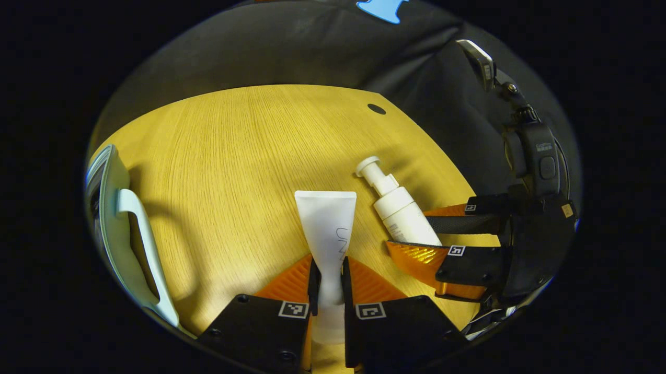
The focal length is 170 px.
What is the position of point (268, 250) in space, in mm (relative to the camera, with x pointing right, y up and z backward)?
(-65, -72, -147)

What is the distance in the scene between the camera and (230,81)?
0.845 ft

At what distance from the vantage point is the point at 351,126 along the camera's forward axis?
0.326m

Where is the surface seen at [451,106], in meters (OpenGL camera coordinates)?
(0.459, 0.359, -0.453)

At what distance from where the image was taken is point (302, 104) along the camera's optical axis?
0.320m

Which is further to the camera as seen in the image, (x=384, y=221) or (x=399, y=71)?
(x=399, y=71)

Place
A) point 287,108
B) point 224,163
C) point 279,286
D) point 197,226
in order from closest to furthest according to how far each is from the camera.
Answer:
point 279,286 < point 197,226 < point 224,163 < point 287,108

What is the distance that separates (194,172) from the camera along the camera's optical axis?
0.163 meters

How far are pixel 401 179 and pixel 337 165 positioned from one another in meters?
0.121

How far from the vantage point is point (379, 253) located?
18.7 centimetres

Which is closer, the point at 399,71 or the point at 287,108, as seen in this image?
the point at 287,108

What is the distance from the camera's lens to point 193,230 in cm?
12.6

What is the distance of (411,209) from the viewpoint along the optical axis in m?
0.181

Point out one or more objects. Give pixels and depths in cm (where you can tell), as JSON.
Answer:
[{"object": "pale mint hard-shell suitcase", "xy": [111, 218]}, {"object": "flat white squeeze tube", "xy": [328, 229], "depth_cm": 13.0}, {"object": "light wooden table", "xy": [234, 156], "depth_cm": 19.8}]

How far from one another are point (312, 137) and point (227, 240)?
0.710 ft

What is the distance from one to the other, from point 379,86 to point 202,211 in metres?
0.646

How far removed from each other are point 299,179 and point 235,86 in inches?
12.98

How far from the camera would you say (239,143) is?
21.2 cm
